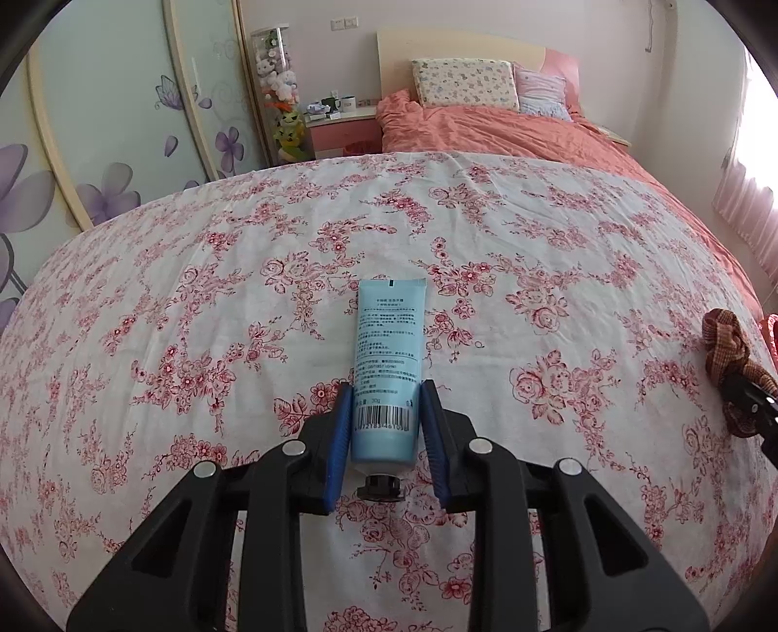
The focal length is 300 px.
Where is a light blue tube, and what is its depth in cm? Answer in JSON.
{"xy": [390, 327], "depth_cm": 13.1}
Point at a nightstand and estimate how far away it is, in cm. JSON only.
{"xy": [352, 134], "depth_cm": 154.6}
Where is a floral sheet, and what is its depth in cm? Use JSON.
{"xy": [190, 330], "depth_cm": 16.1}
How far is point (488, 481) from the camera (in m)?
0.06
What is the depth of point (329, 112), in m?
1.52
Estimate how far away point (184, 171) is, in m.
0.99
